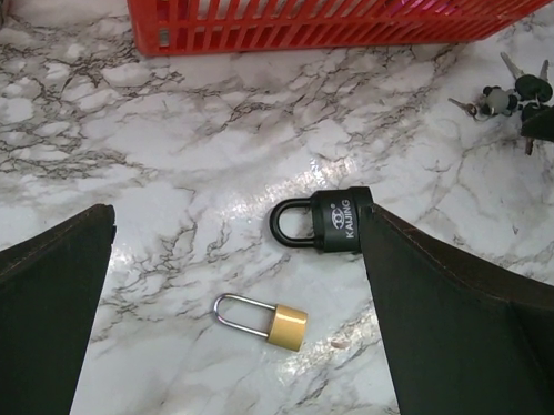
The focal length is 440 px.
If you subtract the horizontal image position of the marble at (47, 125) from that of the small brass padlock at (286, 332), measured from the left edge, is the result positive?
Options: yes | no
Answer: yes
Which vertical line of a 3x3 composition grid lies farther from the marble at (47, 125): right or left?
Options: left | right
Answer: right
